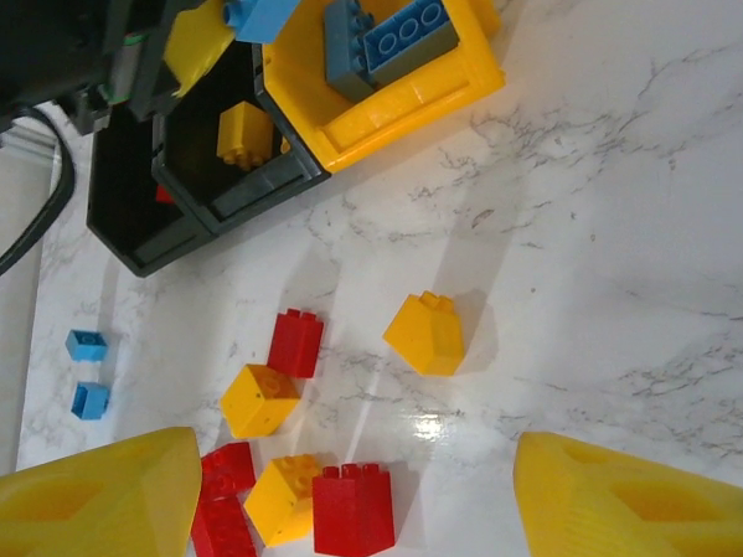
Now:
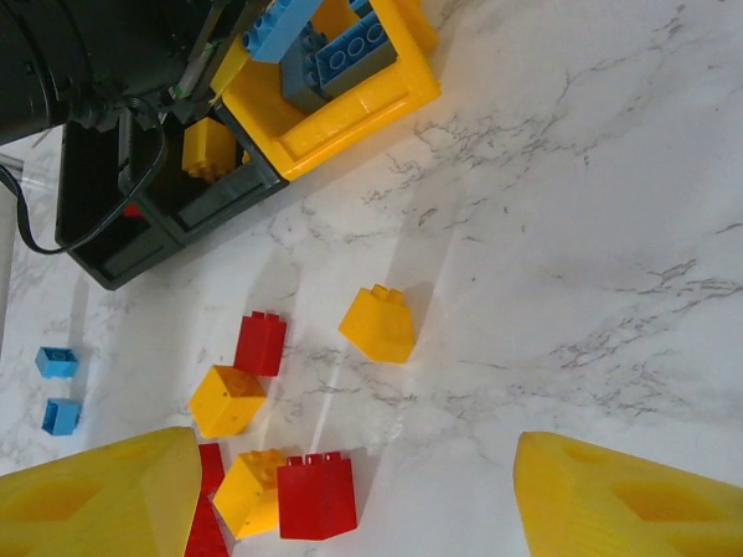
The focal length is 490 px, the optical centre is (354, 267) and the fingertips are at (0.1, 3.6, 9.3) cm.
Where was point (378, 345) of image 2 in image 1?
[426, 356]
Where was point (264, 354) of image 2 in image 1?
[300, 354]
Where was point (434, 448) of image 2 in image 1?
[482, 470]
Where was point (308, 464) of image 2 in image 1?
[344, 476]
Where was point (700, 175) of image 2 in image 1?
out of view
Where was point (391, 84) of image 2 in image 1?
[449, 72]
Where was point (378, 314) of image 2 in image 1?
[427, 323]
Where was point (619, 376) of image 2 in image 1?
[703, 410]
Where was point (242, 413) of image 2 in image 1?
[275, 415]
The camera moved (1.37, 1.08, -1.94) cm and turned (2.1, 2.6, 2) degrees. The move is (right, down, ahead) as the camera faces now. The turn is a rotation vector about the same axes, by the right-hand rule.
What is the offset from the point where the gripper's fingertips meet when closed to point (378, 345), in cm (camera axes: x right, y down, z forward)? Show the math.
Same point in image 1: (426, 356)
Lens distortion: small
Without the rotation = (426, 356) rotated by (-2.1, -2.6, -2) degrees = (407, 372)
Disparity in x = 407 - 378 = 29 px
Pixels from centre = 407 - 354 = 53 px
Depth = (focal length * move right - pixels from centre * move ahead) / disparity = (490 * 1.37 - 53 * (-1.94)) / 29 = (671.3 - (-102.82)) / 29 = 774.12 / 29 = 26.7 cm
Right of the camera = (x - centre x) * depth / focal length = (378 - 354) * 26.7 / 490 = 1.3 cm
Down from the camera = (y - centre y) * depth / focal length = (345 - 267) * 26.7 / 490 = 4.3 cm
Offset = (right, down, depth) - fingertips = (1.3, 4.3, 26.7) - (0.1, 3.6, 9.3) = (1.2, 0.7, 17.4) cm
Between the fingers? no
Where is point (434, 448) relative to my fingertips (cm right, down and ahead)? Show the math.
Same point in image 1: (482, 470)
Lens distortion: small
Without the rotation = (482, 470) rotated by (-2.1, -2.6, -2) degrees = (468, 485)
Disparity in y = 485 - 448 = 37 px
Pixels from centre = 485 - 267 = 218 px
Depth = (focal length * move down - pixels from centre * move ahead) / disparity = (490 * 1.08 - 218 * (-1.94)) / 37 = (529.2 - (-422.92)) / 37 = 952.12 / 37 = 25.7 cm
Right of the camera = (x - centre x) * depth / focal length = (434 - 354) * 25.7 / 490 = 4.2 cm
Down from the camera = (y - centre y) * depth / focal length = (448 - 267) * 25.7 / 490 = 9.5 cm
Offset = (right, down, depth) - fingertips = (4.2, 9.5, 25.7) - (0.1, 3.6, 9.3) = (4.1, 5.9, 16.4) cm
Between the fingers? no
